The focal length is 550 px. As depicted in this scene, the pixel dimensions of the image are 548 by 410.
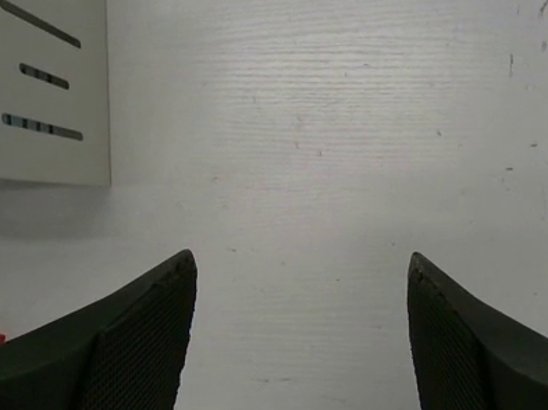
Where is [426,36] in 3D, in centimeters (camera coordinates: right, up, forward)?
(10.4, 11.4, 36.1)

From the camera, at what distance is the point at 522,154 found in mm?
347

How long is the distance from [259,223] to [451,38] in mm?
183

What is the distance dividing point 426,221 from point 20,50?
267mm

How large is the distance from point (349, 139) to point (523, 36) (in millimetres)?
134

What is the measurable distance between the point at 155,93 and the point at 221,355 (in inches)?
7.64

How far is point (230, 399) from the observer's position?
1.280 feet

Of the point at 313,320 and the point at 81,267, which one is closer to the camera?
the point at 313,320

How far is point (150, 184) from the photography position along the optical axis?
404 millimetres

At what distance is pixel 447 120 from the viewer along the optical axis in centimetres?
35.8

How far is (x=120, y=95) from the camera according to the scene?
41.0 centimetres

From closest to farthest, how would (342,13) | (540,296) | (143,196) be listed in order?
(540,296), (342,13), (143,196)

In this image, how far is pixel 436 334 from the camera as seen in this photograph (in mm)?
105

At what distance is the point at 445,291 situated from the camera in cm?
10.9

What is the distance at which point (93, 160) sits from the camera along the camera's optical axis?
388 mm

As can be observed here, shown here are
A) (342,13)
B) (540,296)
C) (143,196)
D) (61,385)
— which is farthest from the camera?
(143,196)

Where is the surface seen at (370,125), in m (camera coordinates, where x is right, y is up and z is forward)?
(0.067, 0.054, 0.369)

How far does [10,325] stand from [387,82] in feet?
1.090

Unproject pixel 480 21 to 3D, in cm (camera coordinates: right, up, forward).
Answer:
(13.9, 12.4, 35.4)

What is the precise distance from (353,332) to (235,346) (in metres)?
0.085

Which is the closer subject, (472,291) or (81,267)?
(472,291)

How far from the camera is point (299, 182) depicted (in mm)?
380

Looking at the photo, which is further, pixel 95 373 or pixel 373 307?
pixel 373 307
